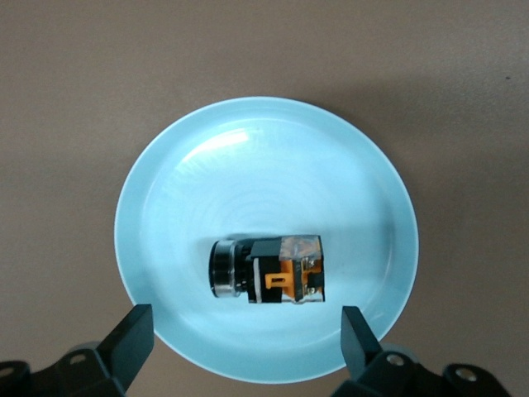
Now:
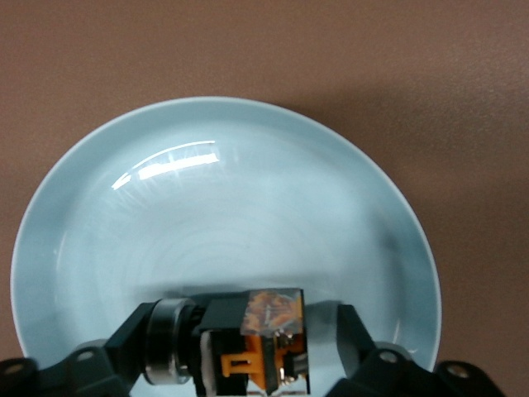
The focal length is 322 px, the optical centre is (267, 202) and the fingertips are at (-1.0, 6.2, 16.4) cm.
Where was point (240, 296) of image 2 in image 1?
[275, 239]
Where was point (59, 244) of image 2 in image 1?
[144, 201]
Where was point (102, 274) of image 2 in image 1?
[174, 223]
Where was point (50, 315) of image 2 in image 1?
[136, 251]
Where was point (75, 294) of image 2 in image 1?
[153, 237]
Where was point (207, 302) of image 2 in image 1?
[252, 243]
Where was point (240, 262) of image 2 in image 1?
[275, 215]
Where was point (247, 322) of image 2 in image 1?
[282, 253]
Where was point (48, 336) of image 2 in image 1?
[135, 266]
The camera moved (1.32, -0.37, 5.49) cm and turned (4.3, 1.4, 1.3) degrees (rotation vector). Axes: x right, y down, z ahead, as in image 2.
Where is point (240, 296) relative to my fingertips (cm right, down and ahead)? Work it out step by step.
In image 1: (275, 239)
Lens distortion: small
Corrected for the turn = (275, 239) rotated by (-4.3, -1.4, -1.3) degrees = (268, 264)
Shift in y = 264 - 296 = -32 px
Pixels from centre = 264 - 202 = 62 px
Depth = (focal length * move down - pixels from centre * move ahead) / shift = (322 * (-0.37) - 62 * 5.49) / (-32) = (-119.14 - 340.38) / (-32) = -459.52 / (-32) = 14.4 cm
Right of the camera = (x - centre x) * depth / focal length = (240 - 267) * 14.4 / 322 = -1.2 cm
Down from the camera = (y - centre y) * depth / focal length = (296 - 202) * 14.4 / 322 = 4.2 cm
Offset = (right, down, depth) - fingertips = (-1.2, 4.2, 14.4) - (-1.0, 6.2, 16.4) = (-0.2, -2.0, -2.0) cm
Between the fingers? no
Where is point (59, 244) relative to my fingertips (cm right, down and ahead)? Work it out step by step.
In image 1: (144, 201)
Lens distortion: small
Corrected for the turn = (144, 201) rotated by (-4.3, -1.4, -1.3) degrees = (135, 228)
Shift in x = 135 - 59 = 76 px
Pixels from centre = 135 - 267 = -132 px
Depth = (focal length * move right - pixels from centre * move ahead) / shift = (322 * 1.32 - (-132) * 5.49) / 76 = (425.04 - (-724.68)) / 76 = 1149.72 / 76 = 15.1 cm
Right of the camera = (x - centre x) * depth / focal length = (59 - 267) * 15.1 / 322 = -9.8 cm
Down from the camera = (y - centre y) * depth / focal length = (244 - 202) * 15.1 / 322 = 2.0 cm
Offset = (right, down, depth) - fingertips = (-9.8, 2.0, 15.1) - (-1.0, 6.2, 16.4) = (-8.8, -4.2, -1.3) cm
Between the fingers? no
